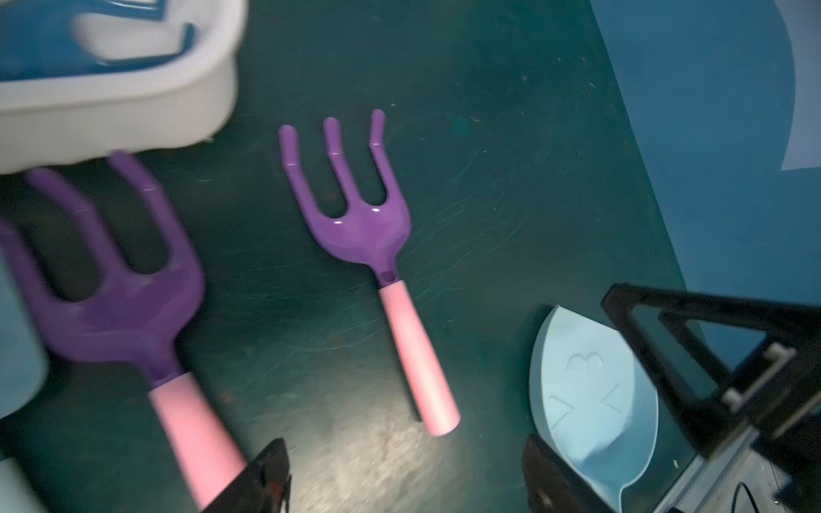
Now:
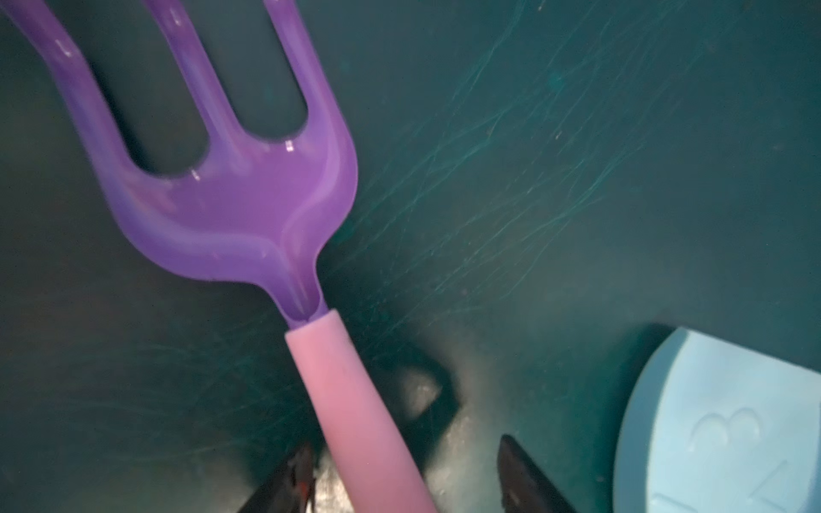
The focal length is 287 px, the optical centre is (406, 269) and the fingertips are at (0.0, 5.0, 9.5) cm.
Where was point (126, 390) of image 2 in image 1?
[304, 311]
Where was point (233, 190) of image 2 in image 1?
[355, 223]
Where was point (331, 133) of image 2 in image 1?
[398, 204]
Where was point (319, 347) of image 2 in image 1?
[396, 295]
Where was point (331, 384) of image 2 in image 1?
[401, 314]
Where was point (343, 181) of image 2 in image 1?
[404, 224]
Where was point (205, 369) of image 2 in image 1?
[336, 308]
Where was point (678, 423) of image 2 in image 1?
[560, 357]
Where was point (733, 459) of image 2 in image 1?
[591, 379]
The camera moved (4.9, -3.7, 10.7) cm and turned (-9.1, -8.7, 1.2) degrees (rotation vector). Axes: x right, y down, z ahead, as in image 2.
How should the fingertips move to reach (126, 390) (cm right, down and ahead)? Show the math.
Match in image 1: (304, 311)
Lens distortion: small
Corrected for the turn = (304, 311) rotated by (9.1, 8.7, -1.2) degrees = (352, 266)
Disparity in x = 352 − 126 = 226 px
Pixels from centre = 352 − 406 = -54 px
Depth = (focal length × move right − pixels from centre × move ahead) / disparity = (287 × 4.9 − (-54) × 10.7) / 226 = (1406.3 − (-577.8)) / 226 = 1984.1 / 226 = 8.8 cm
Right of the camera ≈ -8.6 cm
Down from the camera ≈ 3.4 cm
From the fingertips = (right, down, depth) − fingertips = (-8.6, 3.4, 8.8) − (0.0, 5.0, 9.5) = (-8.6, -1.6, -0.7) cm
Between the fingers? no
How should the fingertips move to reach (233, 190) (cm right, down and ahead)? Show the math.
Match in image 1: (355, 223)
Lens distortion: small
Corrected for the turn = (355, 223) rotated by (9.1, 8.7, -1.2) degrees = (397, 176)
Disparity in x = 397 − 233 = 164 px
Pixels from centre = 397 − 406 = -9 px
Depth = (focal length × move right − pixels from centre × move ahead) / disparity = (287 × 4.9 − (-9) × 10.7) / 164 = (1406.3 − (-96.3)) / 164 = 1502.6 / 164 = 9.2 cm
Right of the camera = (x − centre x) × depth / focal length = (233 − 406) × 9.2 / 287 = -5.5 cm
Down from the camera = (y − centre y) × depth / focal length = (190 − 269) × 9.2 / 287 = -2.5 cm
From the fingertips = (right, down, depth) − fingertips = (-5.5, -2.5, 9.2) − (0.0, 5.0, 9.5) = (-5.5, -7.5, -0.3) cm
Between the fingers? no
